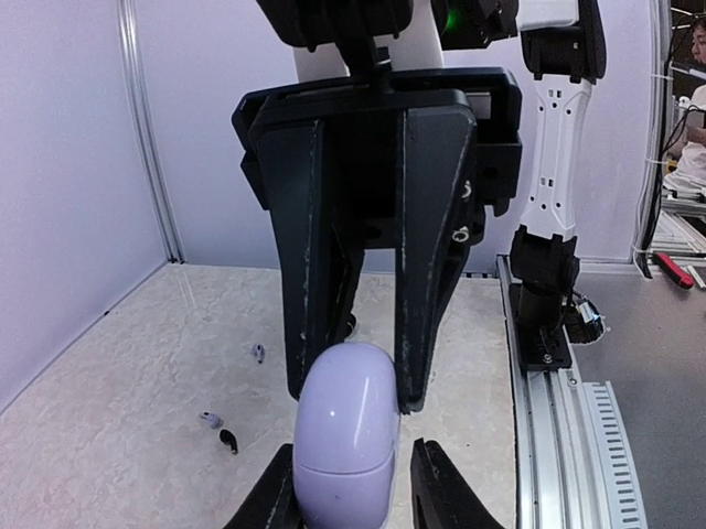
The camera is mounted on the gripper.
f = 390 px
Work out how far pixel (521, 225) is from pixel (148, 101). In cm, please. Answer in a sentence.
Going straight from pixel (521, 225) to pixel (148, 101) covers 78.6 cm.

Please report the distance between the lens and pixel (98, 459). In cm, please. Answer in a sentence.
The camera sees pixel (98, 459) at a depth of 35.6 cm.

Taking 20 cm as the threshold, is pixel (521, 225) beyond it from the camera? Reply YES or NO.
YES

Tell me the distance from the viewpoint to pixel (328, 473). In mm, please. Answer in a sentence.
From where the picture was taken, pixel (328, 473) is about 66 mm away.

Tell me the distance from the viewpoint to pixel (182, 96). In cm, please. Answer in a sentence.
The camera is separated from pixel (182, 96) by 70.9 cm.

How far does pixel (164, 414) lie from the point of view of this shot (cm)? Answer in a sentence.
The z-distance from the camera to pixel (164, 414) is 42.6 cm.

